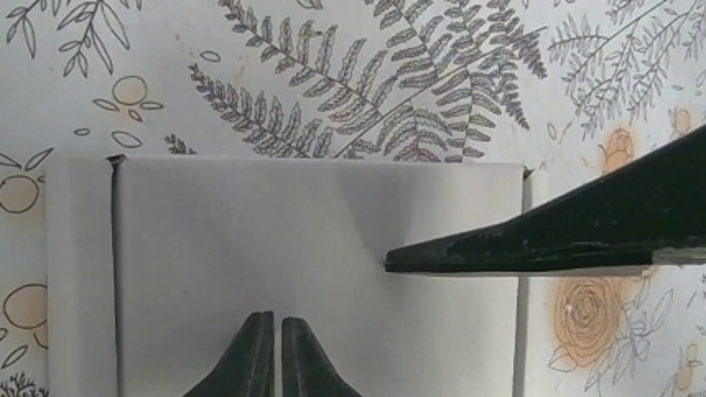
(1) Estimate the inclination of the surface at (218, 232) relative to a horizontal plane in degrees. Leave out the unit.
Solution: 9
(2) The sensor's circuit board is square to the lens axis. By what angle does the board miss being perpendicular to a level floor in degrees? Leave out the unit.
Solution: 53
